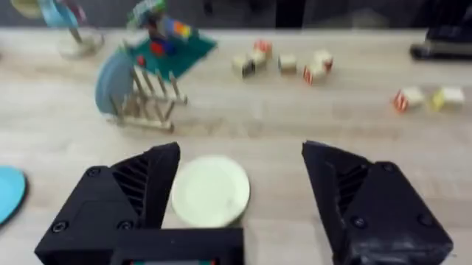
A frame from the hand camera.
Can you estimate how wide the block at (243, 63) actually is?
About 0.05 m
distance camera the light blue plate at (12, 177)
About 0.43 m
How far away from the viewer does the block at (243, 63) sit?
About 0.53 m
